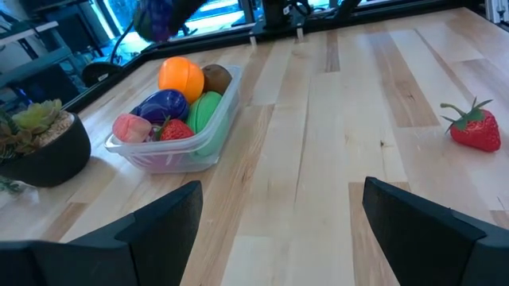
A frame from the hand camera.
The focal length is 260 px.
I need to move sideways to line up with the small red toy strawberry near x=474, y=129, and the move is 16.5 centimetres right.
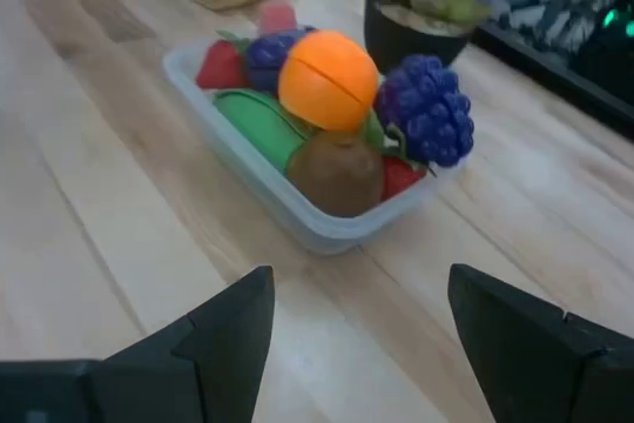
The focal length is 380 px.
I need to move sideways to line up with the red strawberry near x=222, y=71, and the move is 7.6 centimetres left.
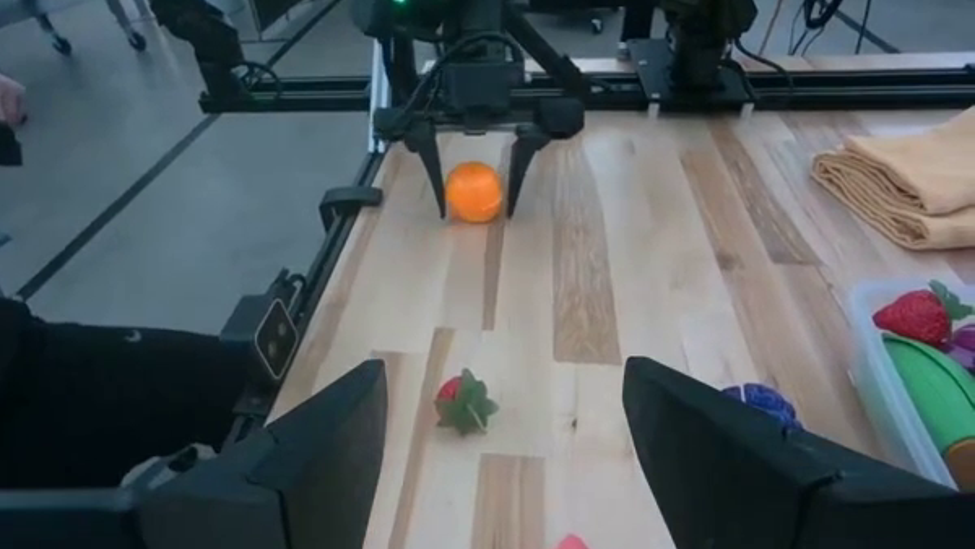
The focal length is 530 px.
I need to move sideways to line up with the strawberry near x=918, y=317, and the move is 26.4 centimetres right.
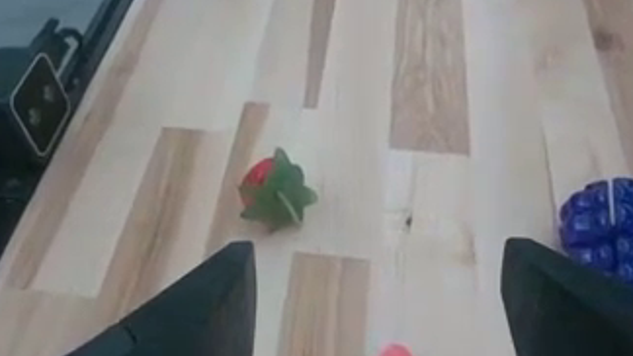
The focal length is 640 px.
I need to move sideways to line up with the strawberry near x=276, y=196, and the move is 3.2 centimetres left.
